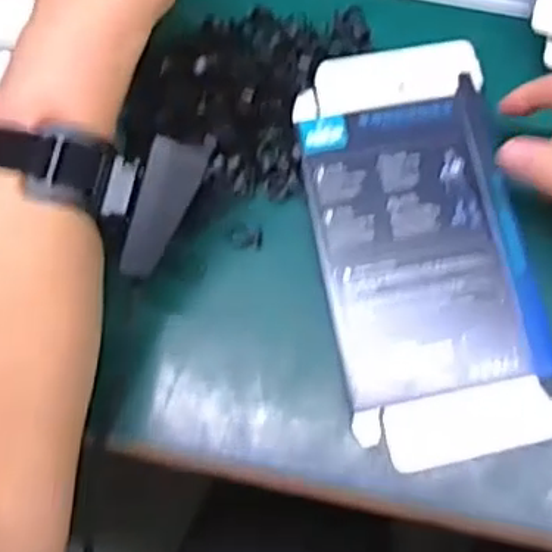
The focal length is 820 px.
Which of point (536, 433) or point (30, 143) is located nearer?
point (30, 143)

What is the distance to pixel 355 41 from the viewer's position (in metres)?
0.478

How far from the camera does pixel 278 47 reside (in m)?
0.476

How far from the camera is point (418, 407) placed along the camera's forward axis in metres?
0.421

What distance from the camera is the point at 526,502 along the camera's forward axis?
0.410 meters

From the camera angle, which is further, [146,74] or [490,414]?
[146,74]

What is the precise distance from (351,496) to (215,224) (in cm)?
15.8

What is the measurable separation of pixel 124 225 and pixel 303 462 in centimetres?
14.6

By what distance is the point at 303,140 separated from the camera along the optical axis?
455 mm

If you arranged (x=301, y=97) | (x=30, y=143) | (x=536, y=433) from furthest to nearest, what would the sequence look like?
(x=301, y=97), (x=536, y=433), (x=30, y=143)

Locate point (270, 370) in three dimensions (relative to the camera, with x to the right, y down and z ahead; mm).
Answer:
(-2, 47, 440)

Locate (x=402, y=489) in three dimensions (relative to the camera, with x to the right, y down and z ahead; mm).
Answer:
(64, 104, 421)

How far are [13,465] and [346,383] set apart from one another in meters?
0.157

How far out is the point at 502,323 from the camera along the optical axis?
1.394 feet

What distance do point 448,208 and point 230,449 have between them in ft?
0.544

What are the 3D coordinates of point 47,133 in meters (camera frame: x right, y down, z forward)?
(-0.100, -0.064, 0.376)

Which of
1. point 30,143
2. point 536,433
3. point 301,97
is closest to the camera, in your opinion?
point 30,143

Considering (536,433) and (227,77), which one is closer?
(536,433)

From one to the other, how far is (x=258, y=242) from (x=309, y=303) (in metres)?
0.045

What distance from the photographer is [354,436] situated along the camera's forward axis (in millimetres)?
422

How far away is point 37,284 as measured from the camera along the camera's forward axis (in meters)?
0.370

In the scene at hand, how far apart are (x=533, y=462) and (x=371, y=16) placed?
27.4 cm

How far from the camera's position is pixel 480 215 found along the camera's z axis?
43.7 centimetres
